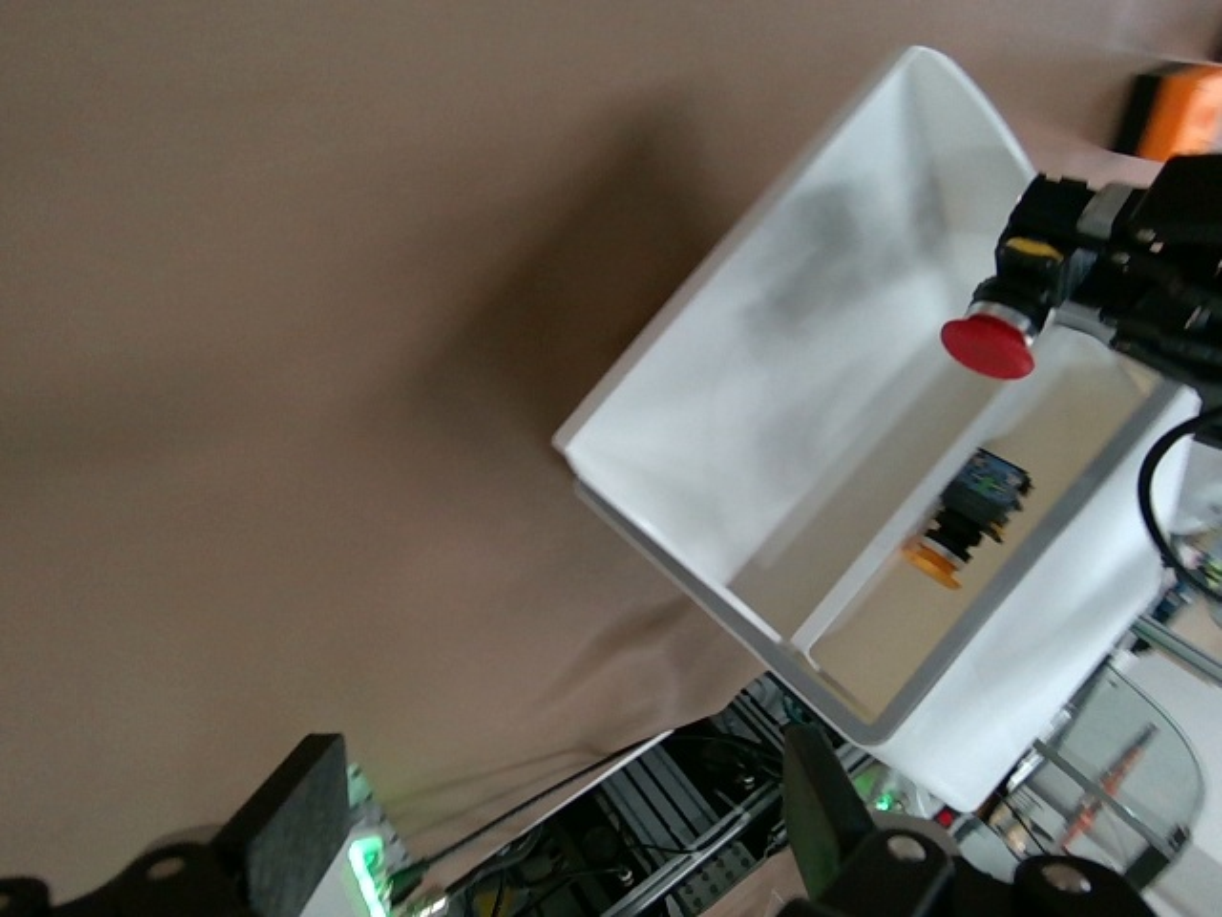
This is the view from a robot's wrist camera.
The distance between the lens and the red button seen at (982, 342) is 34.6 centimetres.
